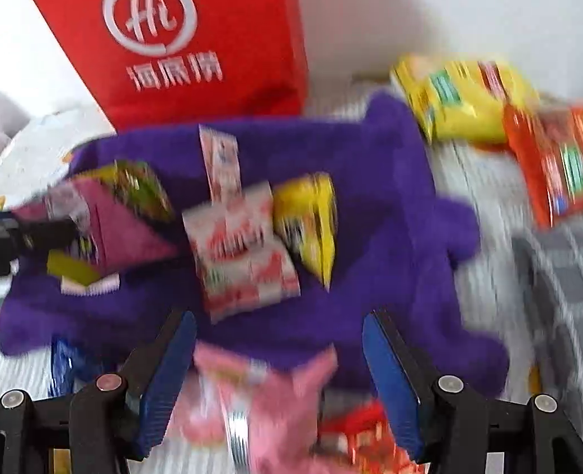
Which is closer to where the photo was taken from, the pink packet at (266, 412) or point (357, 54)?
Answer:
pink packet at (266, 412)
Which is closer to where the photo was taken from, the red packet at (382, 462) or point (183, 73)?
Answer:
red packet at (382, 462)
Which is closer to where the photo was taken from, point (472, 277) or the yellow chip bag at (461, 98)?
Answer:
point (472, 277)
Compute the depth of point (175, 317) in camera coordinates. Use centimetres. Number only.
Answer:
10.7
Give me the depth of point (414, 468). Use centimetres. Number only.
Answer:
14.8
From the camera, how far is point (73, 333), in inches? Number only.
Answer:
7.7
